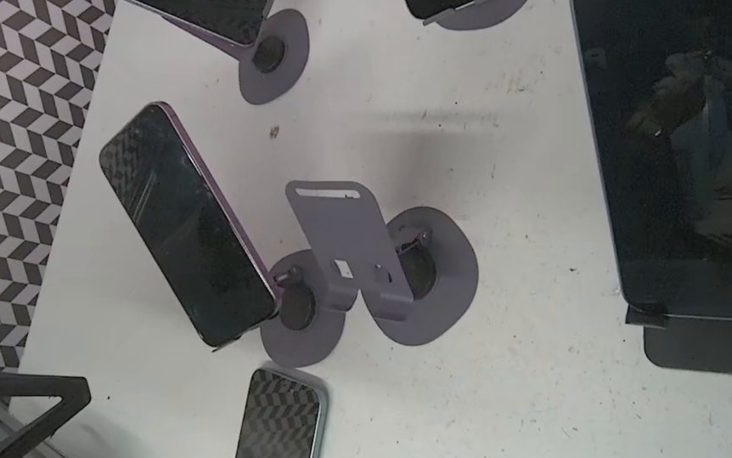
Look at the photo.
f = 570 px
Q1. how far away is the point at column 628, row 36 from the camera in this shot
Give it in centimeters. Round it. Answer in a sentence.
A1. In this image, the depth of the point at column 628, row 36 is roughly 20 centimetres.

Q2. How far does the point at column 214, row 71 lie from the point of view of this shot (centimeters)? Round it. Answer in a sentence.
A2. The depth at the point at column 214, row 71 is 52 centimetres.

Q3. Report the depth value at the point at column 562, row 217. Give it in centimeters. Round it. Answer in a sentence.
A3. The point at column 562, row 217 appears at a camera distance of 34 centimetres.

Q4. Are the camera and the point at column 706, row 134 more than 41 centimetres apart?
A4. no

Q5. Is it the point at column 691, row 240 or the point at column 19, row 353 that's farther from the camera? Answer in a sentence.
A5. Of the point at column 691, row 240 and the point at column 19, row 353, the one with the larger depth is the point at column 19, row 353.

